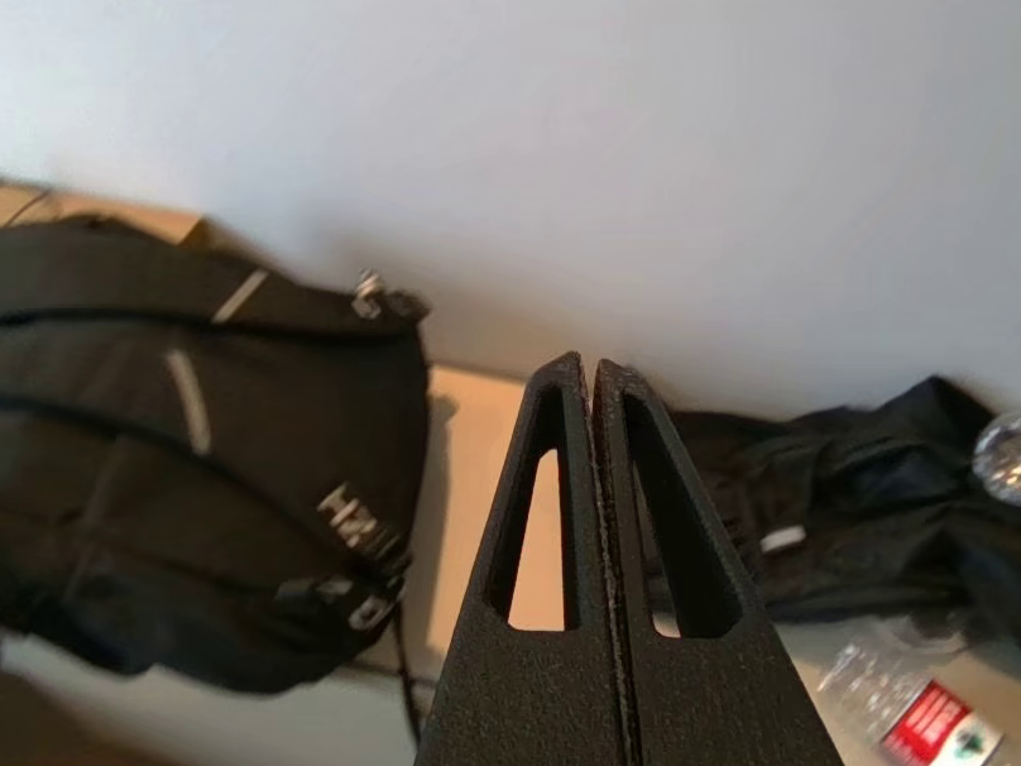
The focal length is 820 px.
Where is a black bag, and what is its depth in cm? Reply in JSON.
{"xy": [108, 422], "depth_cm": 51.2}
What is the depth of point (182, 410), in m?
0.522
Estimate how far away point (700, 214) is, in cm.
66.0
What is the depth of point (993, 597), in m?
0.596
